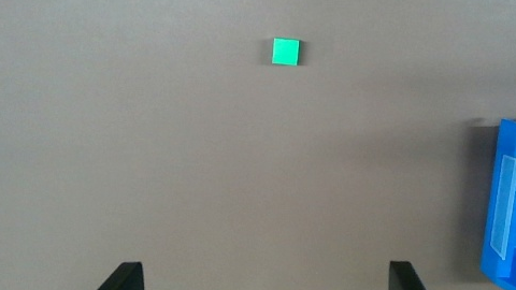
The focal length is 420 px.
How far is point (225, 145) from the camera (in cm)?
65.1
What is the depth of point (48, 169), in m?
0.68
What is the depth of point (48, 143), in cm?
66.4
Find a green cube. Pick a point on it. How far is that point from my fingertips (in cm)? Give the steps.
Where the fingertips would meet: pixel (267, 289), depth ≈ 16.4 cm
Green cube: pixel (285, 51), depth ≈ 59.1 cm
Ahead = object depth - fingertip depth = 59.1 - 16.4 = 42.7 cm
Right of the fingertips ≈ -0.1 cm
Down from the fingertips ≈ -17.8 cm
Straight-line distance = √(ahead² + right² + down²) = √(42.7² + (-0.1)² + (-17.8)²) = 46.3 cm
